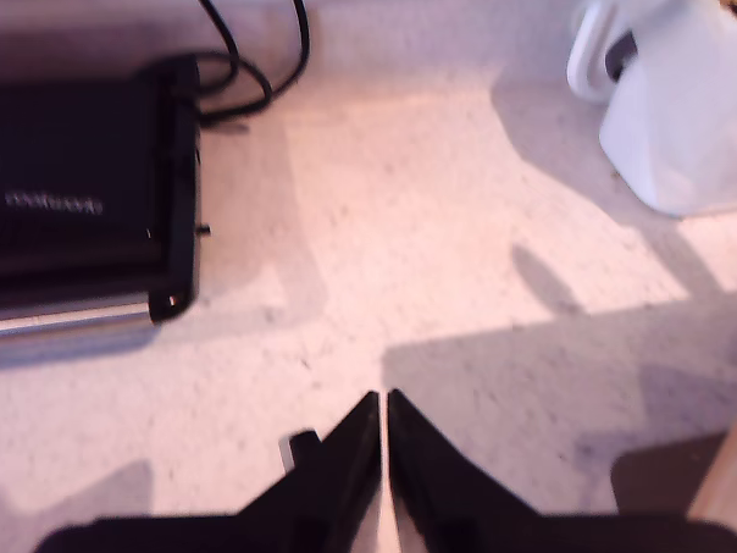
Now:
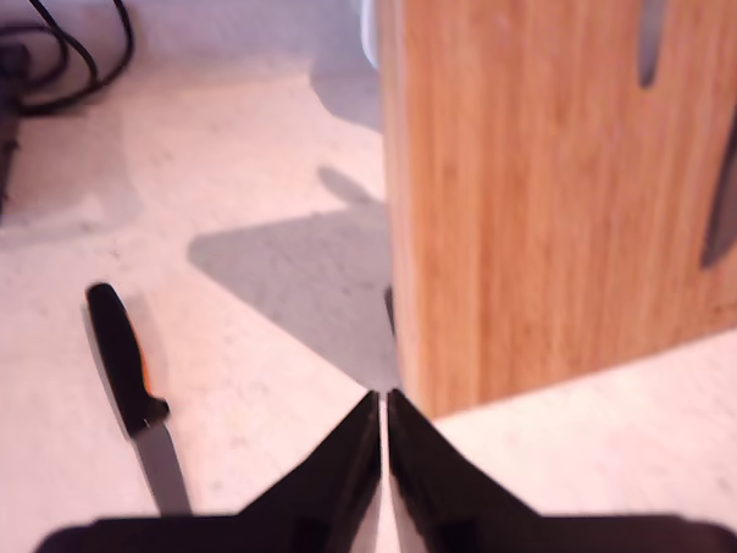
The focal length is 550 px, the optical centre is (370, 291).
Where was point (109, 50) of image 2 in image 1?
[279, 57]
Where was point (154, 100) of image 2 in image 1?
[318, 114]
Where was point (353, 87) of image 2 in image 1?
[543, 110]
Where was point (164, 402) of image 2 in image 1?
out of view
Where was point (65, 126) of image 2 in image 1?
[225, 148]
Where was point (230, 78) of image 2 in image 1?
[404, 92]
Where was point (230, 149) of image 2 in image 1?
[410, 204]
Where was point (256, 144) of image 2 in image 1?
[439, 199]
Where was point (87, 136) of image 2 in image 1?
[252, 167]
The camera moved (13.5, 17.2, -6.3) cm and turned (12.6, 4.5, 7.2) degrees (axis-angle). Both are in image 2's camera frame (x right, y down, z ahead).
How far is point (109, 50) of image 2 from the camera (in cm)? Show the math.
Same point in image 1: (279, 57)
Lens distortion: small
Corrected for the turn = (279, 57) rotated by (-12.6, -4.5, -7.2) degrees = (221, 202)
Shift in y = 202 − 50 = 152 px
Pixels from centre = 202 − 291 = -89 px
Depth = (focal length × move down − pixels from centre × move ahead) / shift = (550 × 17.2 − (-89) × (-6.3)) / 152 = (9460 − 560.7) / 152 = 8899.3 / 152 = 58.5 cm
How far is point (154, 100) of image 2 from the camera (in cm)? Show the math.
Same point in image 1: (318, 114)
Lens distortion: small
Corrected for the turn = (318, 114) rotated by (-12.6, -4.5, -7.2) degrees = (263, 249)
Shift in y = 249 − 100 = 149 px
Pixels from centre = 249 − 291 = -42 px
Depth = (focal length × move down − pixels from centre × move ahead) / shift = (550 × 17.2 − (-42) × (-6.3)) / 149 = (9460 − 264.6) / 149 = 9195.4 / 149 = 61.7 cm
